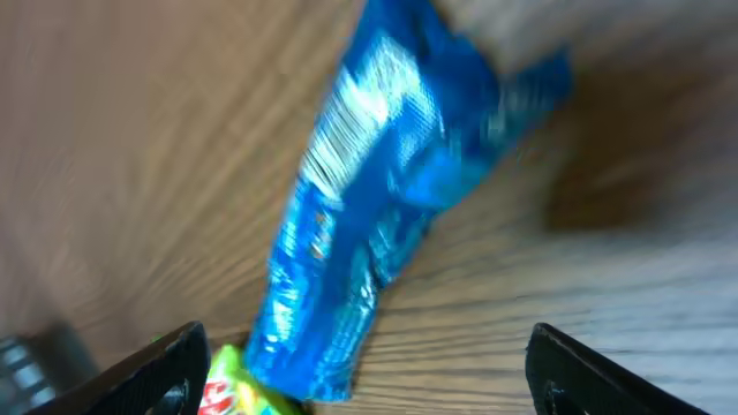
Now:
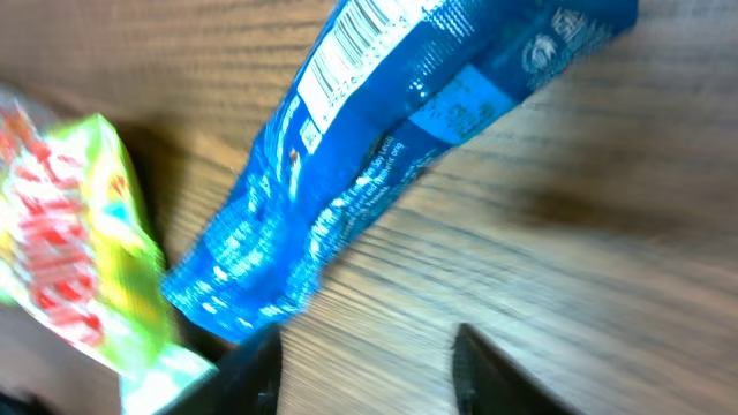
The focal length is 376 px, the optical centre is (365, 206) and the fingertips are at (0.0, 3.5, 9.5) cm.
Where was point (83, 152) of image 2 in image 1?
[225, 375]
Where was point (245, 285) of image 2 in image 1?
out of view
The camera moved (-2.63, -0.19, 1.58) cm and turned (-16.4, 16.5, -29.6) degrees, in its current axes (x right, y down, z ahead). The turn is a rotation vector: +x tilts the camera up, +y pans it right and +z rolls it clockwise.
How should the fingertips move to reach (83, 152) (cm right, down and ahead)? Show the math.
In image 1: (225, 375)
Lens distortion: small
Without the rotation = (225, 375) rotated by (16.4, -16.5, 29.6) degrees = (50, 151)
Shift in x = 50 − 83 = -33 px
Pixels from centre = 50 − 365 = -315 px
Depth = (focal length × move right − pixels from centre × move ahead) ÷ shift = (376 × (-2.63) − (-315) × 1.58) ÷ (-33) = (-988.88 − (-497.7)) ÷ (-33) = -491.18 ÷ (-33) = 14.9 cm
Right of the camera = (x − centre x) × depth ÷ focal length = (83 − 365) × 14.9 ÷ 376 = -11.2 cm
Down from the camera = (y − centre y) × depth ÷ focal length = (152 − 206) × 14.9 ÷ 376 = -2.1 cm
From the fingertips = (right, down, depth) − fingertips = (-11.2, -2.1, 14.9) − (0.0, 3.5, 9.5) = (-11.2, -5.6, 5.4) cm
Is that point where the fingertips would close? no
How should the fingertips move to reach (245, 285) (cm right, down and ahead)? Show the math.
In image 1: out of view, so can't triangulate
Estimated depth ≈ 13.8 cm
Right of the camera = (x − centre x) × depth ÷ focal length = (245 − 365) × 13.8 ÷ 376 = -4.4 cm
Down from the camera = (y − centre y) × depth ÷ focal length = (285 − 206) × 13.8 ÷ 376 = 2.9 cm
From the fingertips = (right, down, depth) − fingertips = (-4.4, 2.9, 13.8) − (0.0, 3.5, 9.5) = (-4.4, -0.6, 4.3) cm
Is that point where the fingertips would close? no
